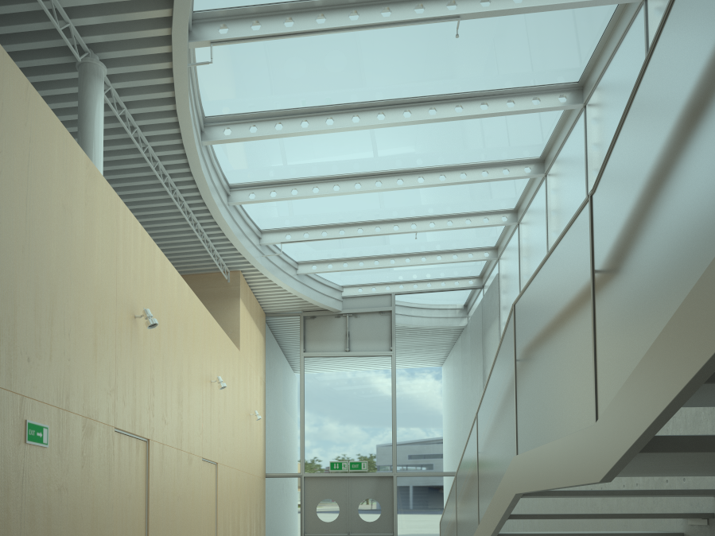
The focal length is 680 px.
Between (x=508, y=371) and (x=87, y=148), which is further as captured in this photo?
(x=87, y=148)

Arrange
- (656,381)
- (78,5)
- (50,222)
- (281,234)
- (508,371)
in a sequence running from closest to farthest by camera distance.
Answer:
(656,381) → (508,371) → (50,222) → (78,5) → (281,234)

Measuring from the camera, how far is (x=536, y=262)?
10.6 m

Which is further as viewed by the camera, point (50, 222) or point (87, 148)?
point (87, 148)

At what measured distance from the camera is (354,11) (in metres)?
7.22

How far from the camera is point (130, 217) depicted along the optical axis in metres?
6.70

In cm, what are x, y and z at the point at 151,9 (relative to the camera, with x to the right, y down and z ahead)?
(-166, -197, 627)

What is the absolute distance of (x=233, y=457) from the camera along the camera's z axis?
34.8 feet

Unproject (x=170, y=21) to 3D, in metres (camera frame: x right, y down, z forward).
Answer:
(-1.56, -1.95, 6.48)

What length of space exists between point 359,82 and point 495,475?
4988 millimetres

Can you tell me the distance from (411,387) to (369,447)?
1577mm

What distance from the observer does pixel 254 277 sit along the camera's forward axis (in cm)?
1285

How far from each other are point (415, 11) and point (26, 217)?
4346 millimetres

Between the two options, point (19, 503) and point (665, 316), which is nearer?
point (665, 316)

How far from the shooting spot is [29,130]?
15.9ft

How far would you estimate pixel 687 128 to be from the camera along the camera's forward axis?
229cm

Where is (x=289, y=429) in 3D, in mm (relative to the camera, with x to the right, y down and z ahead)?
(-1469, 3344, 14250)

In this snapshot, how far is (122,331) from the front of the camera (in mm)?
6147

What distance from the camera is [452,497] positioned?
7339 millimetres

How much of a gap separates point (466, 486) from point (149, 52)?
15.9 ft

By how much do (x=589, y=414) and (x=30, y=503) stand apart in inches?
136

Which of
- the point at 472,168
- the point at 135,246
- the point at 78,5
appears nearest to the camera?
the point at 78,5

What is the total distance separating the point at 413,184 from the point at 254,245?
2896 millimetres
